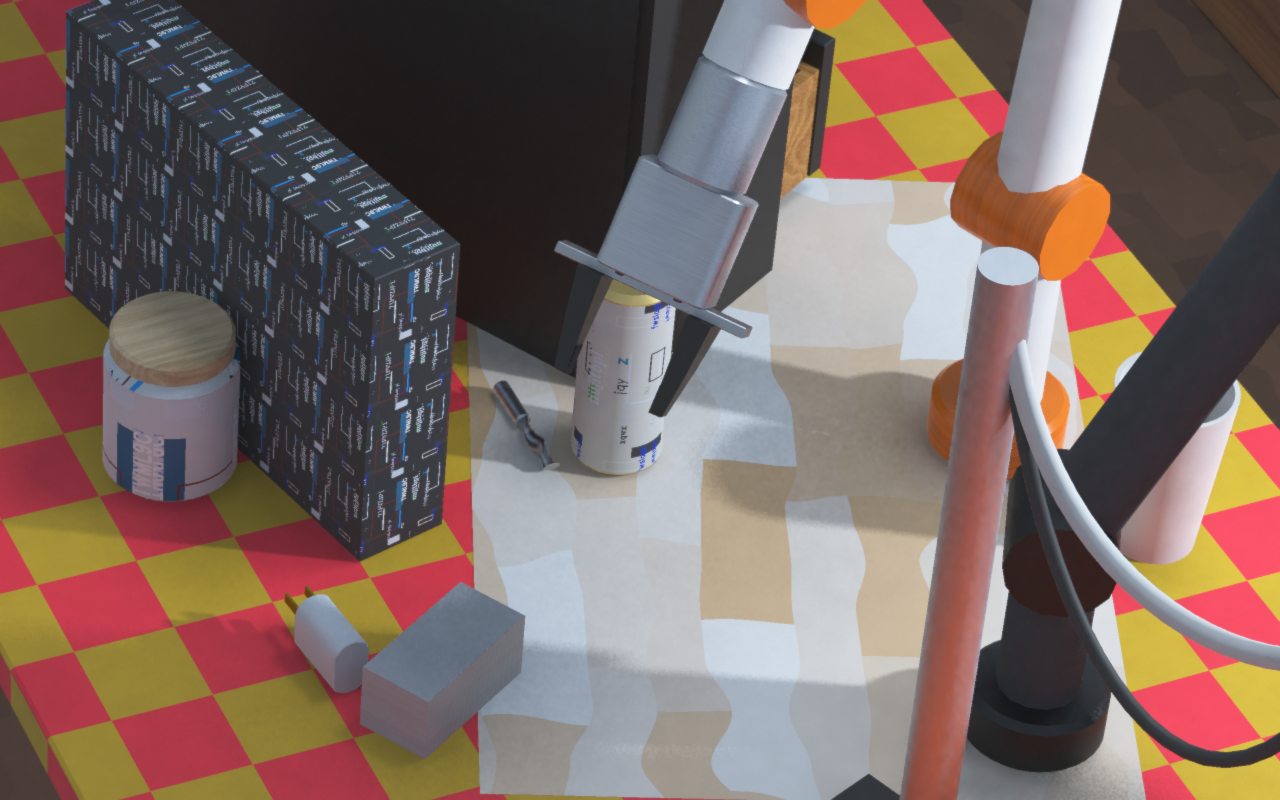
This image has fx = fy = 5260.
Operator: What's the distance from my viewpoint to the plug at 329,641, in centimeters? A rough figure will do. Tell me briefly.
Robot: Somewhere near 288 cm.
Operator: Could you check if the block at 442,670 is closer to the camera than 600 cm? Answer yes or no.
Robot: Yes
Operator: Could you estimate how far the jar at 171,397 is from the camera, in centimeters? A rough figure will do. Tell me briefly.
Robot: Maybe 295 cm.
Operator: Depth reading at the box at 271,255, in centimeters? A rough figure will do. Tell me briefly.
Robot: That's 293 cm.
